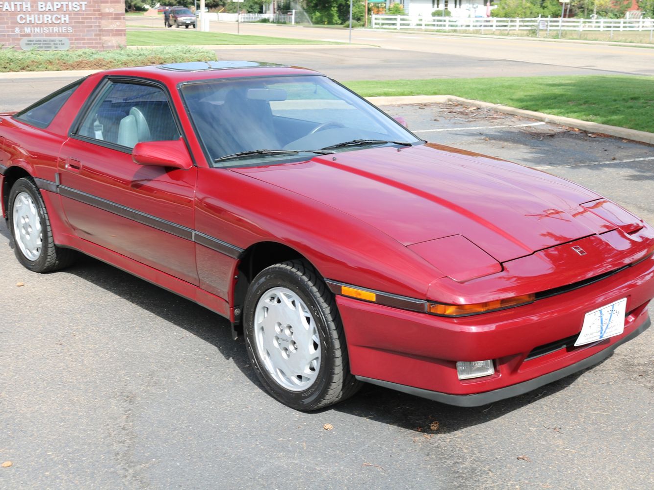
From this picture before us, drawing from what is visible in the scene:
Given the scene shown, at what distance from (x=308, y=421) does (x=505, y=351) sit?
102 centimetres

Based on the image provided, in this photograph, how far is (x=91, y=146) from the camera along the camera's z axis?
4.96 metres

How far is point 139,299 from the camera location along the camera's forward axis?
17.3 feet

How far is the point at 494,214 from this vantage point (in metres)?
3.62

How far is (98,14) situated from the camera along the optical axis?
85.4 feet

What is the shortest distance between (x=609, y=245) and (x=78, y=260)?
13.2 feet

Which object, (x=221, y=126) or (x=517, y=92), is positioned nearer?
(x=221, y=126)

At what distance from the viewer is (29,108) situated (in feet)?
19.6

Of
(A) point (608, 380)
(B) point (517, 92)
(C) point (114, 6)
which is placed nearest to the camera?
(A) point (608, 380)

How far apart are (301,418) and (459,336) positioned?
39.1 inches

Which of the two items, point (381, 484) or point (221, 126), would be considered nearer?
point (381, 484)

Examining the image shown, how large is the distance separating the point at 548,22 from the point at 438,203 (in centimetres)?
4989

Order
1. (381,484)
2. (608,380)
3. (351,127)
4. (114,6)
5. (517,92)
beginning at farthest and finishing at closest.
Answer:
(114,6) > (517,92) > (351,127) > (608,380) > (381,484)

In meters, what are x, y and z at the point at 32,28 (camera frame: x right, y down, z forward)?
(-9.59, -7.07, 25.25)

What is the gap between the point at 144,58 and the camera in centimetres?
2250

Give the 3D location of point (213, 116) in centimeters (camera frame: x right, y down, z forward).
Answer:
(-64, -73, 441)

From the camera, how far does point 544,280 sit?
10.6 ft

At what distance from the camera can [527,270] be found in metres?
3.24

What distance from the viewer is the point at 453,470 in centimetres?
321

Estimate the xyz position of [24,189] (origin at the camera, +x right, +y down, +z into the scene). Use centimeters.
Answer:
(-219, -40, 562)

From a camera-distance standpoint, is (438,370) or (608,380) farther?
(608,380)

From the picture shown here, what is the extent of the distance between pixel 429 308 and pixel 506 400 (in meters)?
1.02

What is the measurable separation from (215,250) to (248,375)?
70 centimetres
